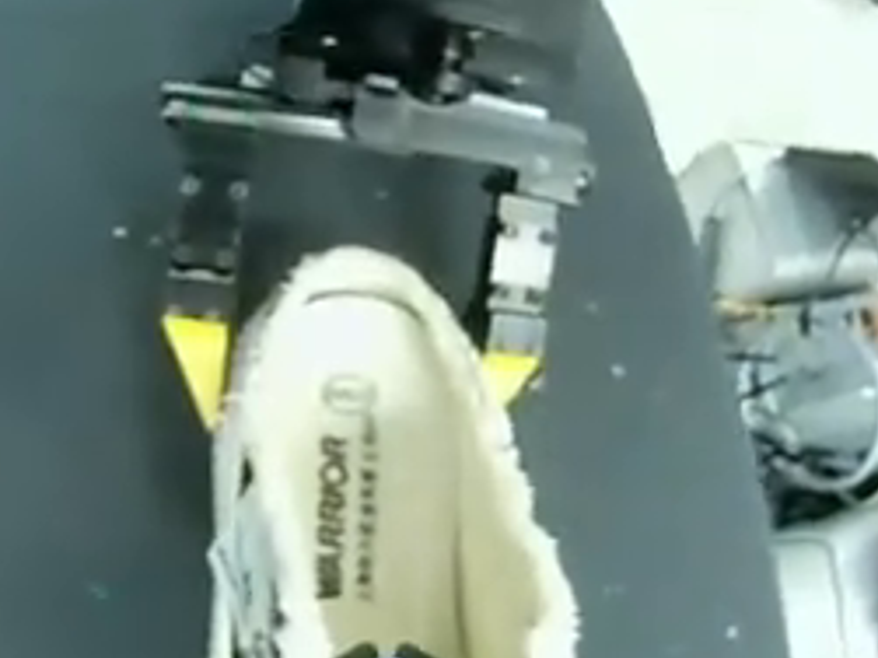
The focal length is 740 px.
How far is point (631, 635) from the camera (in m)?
0.277
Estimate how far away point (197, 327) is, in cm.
21.2
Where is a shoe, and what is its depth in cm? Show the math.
Pixel: (386, 495)
Edges: (215, 481), (526, 481)
Span in the image = 526 - 215 = 311 px
True span: about 8.6 cm
Distance from the camera = focal length * true span / span in the image = 740 * 8.6 / 311 = 20.5 cm
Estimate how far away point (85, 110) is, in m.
0.263
